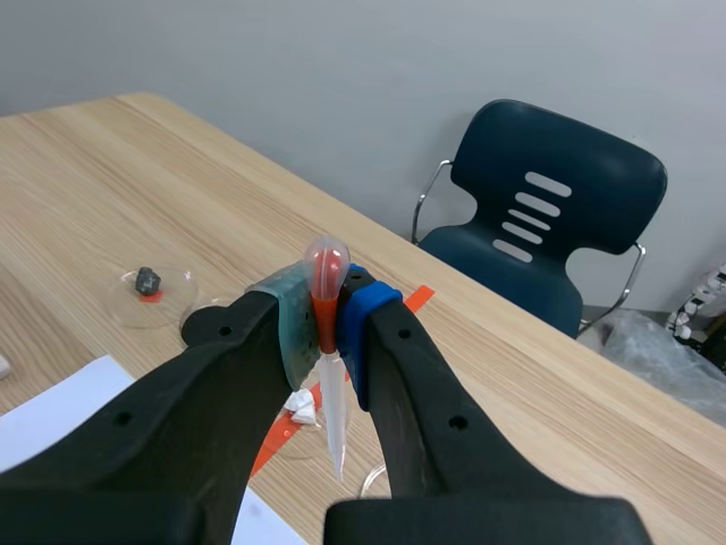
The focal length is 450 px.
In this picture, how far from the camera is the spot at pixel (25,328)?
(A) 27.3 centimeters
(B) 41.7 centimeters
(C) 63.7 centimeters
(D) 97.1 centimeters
(B) 41.7 centimeters

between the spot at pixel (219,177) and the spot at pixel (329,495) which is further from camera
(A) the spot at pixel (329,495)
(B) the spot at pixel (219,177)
(B) the spot at pixel (219,177)

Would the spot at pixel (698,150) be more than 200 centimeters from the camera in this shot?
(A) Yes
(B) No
(B) No

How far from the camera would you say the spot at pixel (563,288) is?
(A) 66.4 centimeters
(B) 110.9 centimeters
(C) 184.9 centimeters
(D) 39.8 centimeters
(B) 110.9 centimeters

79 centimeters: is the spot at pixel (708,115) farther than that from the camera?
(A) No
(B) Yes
(B) Yes

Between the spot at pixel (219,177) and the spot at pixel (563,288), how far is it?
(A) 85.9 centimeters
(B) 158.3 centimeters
(A) 85.9 centimeters

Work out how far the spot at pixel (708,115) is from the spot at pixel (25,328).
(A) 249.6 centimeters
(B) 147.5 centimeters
(B) 147.5 centimeters

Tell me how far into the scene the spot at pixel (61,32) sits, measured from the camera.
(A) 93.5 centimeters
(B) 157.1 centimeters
(A) 93.5 centimeters

